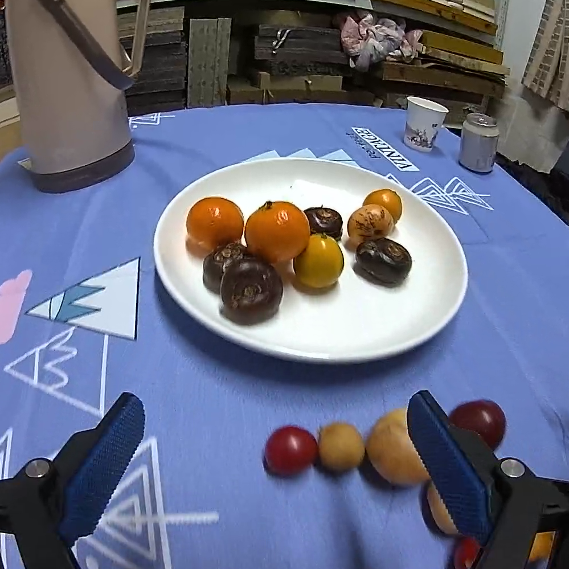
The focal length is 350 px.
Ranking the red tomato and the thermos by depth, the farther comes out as the thermos.
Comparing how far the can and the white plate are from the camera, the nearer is the white plate.
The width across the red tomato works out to 2.8 cm.
